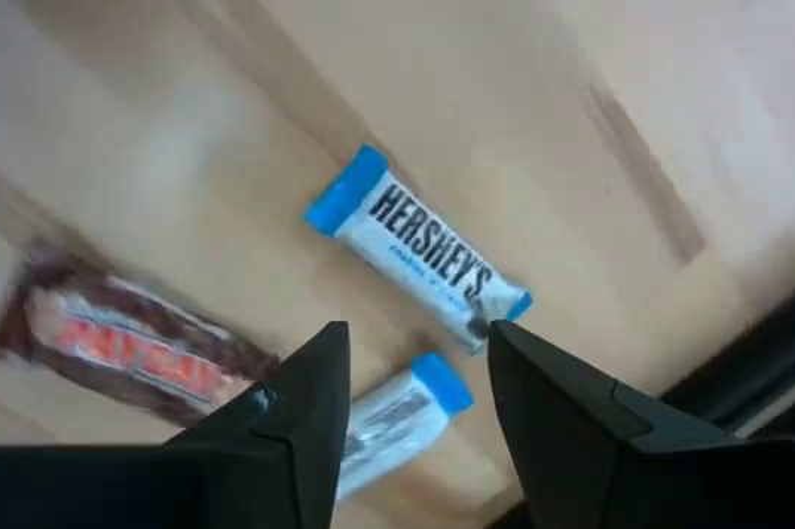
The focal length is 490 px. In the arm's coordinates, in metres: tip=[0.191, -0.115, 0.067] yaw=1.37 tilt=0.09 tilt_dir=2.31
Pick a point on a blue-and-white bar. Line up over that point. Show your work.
Blue-and-white bar: pixel (391, 418)
Going straight down, the gripper lands at: (405, 264)
Gap right in the image: about -0.004 m
Gap up in the image: about -0.063 m
Image right, in the arm's axes = (cos(yaw), sin(yaw)) = (cos(1.37), sin(1.37)) = (0.199, 0.980)
Image up, in the arm's axes = (-sin(yaw), cos(yaw)) = (-0.980, 0.199)
Move = gap right * image right + gap up * image up = -0.004 * (0.199, 0.980) + (-0.063) * (-0.980, 0.199) = (0.061, -0.016) m
Goal = tip + move = (0.191, -0.115) + (0.061, -0.016) = (0.252, -0.131) m
Distance to move = sqrt(0.061^2 + (-0.016)^2) = 0.063 m
Lined up before the move (within 0.02 m)? 0.063 >= 0.02, so no
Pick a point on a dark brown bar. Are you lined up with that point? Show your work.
Dark brown bar: pixel (128, 349)
Going straight down, the gripper lands at: (405, 264)
Gap right in the image: about -0.098 m
Gap up in the image: about -0.026 m
Image right, in the arm's axes = (cos(yaw), sin(yaw)) = (cos(1.37), sin(1.37)) = (0.199, 0.980)
Image up, in the arm's axes = (-sin(yaw), cos(yaw)) = (-0.980, 0.199)
Move = gap right * image right + gap up * image up = -0.098 * (0.199, 0.980) + (-0.026) * (-0.980, 0.199) = (0.006, -0.101) m
Goal = tip + move = (0.191, -0.115) + (0.006, -0.101) = (0.197, -0.216) m
Distance to move = sqrt(0.006^2 + (-0.101)^2) = 0.101 m
Lined up (within 0.02 m)? 0.101 >= 0.02, so no
